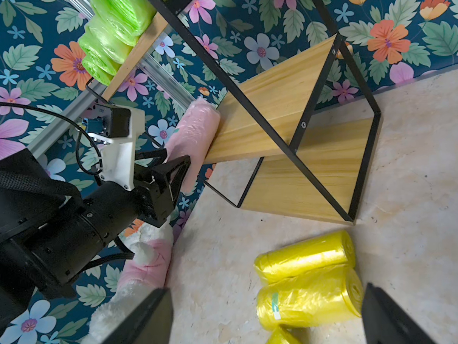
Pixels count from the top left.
Spin the picture a full turn in its own plane. Which side of the yellow roll at column 329, row 249 is the pink trash-bag roll at column 196, row 129 on then, left or right?
left

Which of the pink trash-bag roll at column 196, row 129 or the yellow roll at column 329, row 249 would a right-to-left scan of the image pass over first?
the yellow roll

Rotating the picture 90 degrees counterclockwise, which would sit farther right, the pink trash-bag roll at column 196, row 129 or the yellow roll at column 329, row 249?
the yellow roll

